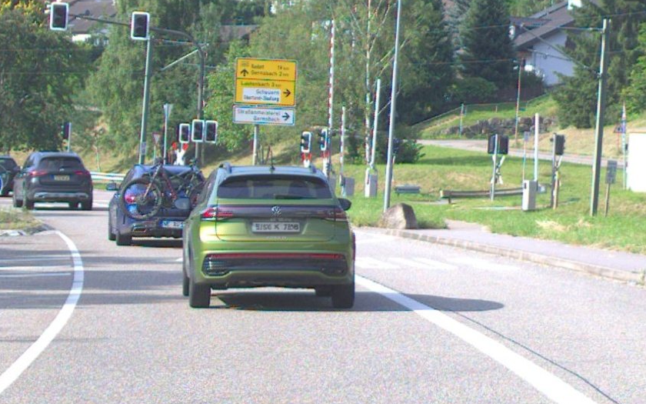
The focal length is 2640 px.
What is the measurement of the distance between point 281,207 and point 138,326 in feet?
8.54

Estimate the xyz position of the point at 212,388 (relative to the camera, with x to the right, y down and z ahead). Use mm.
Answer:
(-753, 1264, 18056)

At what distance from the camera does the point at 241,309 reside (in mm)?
26927

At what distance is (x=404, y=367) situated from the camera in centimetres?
1963

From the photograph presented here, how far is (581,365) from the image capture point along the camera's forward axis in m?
20.0

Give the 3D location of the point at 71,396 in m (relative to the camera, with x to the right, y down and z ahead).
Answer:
(-1.65, 1.26, 17.30)

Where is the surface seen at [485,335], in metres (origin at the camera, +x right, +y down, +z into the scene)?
(1.45, 1.17, 23.42)

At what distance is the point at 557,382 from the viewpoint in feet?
60.7

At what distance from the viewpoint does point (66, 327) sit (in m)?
23.9

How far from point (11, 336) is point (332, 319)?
3.90m

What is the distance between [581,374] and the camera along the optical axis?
19.2 meters

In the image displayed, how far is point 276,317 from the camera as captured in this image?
84.4 ft

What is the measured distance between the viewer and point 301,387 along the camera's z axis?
1811 cm

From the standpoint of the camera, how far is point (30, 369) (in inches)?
752
